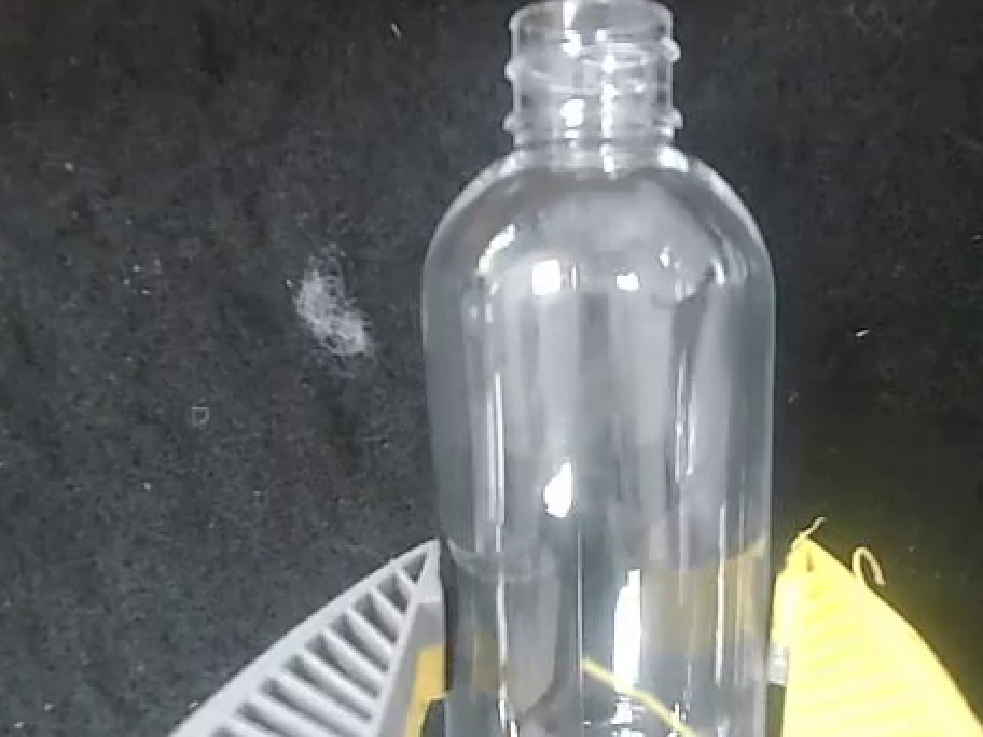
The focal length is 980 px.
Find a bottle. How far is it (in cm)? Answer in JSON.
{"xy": [600, 285], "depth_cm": 10.5}
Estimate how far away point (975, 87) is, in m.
0.14
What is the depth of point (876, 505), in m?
0.14
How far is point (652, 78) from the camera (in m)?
0.11
